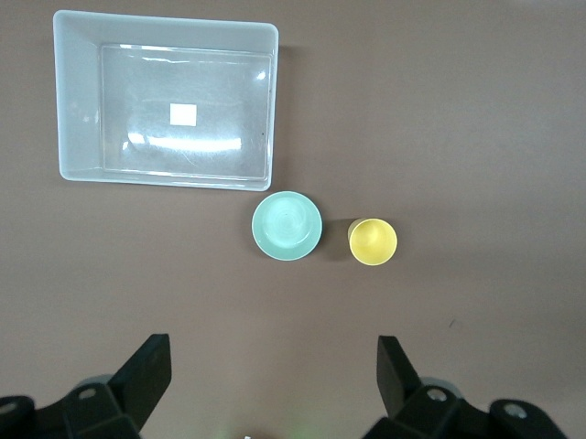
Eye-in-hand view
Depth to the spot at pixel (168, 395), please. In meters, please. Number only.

0.697

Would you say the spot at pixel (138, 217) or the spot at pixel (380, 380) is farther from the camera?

spot at pixel (138, 217)

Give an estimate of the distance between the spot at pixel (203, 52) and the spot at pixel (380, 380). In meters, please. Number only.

0.608

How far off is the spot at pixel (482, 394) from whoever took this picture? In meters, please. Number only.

0.706

